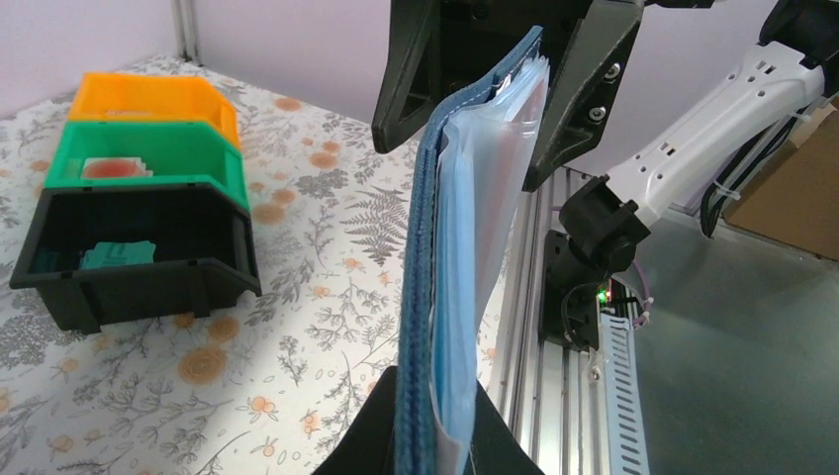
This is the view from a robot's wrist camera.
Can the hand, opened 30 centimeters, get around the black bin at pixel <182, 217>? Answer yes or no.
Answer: Yes
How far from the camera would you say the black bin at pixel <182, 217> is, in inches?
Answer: 18.1 inches
